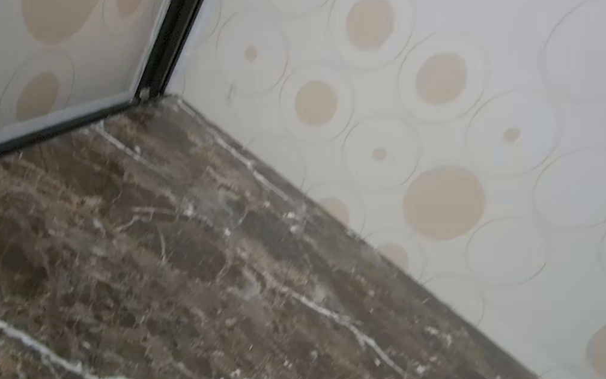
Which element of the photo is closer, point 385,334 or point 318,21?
point 385,334

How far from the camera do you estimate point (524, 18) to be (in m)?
0.533

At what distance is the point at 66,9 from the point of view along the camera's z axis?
1.200 ft

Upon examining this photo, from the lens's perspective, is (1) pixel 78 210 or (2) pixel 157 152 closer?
(1) pixel 78 210

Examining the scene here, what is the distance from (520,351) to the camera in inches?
26.09

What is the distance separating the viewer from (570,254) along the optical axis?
2.004ft

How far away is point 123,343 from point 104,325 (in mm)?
17

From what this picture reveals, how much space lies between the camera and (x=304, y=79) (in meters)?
0.583

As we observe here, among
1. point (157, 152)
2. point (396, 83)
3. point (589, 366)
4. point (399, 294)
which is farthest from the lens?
point (589, 366)

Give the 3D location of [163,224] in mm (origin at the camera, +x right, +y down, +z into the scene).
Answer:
(-126, 30, 342)

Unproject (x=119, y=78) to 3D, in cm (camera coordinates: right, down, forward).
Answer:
(-25.1, -13.9, 53.0)

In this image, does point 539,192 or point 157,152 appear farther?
point 539,192

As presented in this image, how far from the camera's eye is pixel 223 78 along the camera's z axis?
0.595 meters

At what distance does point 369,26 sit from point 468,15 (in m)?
0.112

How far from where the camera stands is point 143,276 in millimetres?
284

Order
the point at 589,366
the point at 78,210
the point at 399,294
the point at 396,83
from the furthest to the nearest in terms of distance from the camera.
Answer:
the point at 589,366 → the point at 396,83 → the point at 399,294 → the point at 78,210

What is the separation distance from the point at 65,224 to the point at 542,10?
0.547 meters

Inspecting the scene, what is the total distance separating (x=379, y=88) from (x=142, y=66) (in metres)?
0.331

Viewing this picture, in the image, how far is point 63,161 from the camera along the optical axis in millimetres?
321

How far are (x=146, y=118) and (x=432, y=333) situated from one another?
42.4cm

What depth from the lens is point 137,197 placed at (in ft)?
1.139

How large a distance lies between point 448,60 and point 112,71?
42.3 cm

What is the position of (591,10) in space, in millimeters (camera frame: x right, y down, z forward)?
(307, -178, 523)
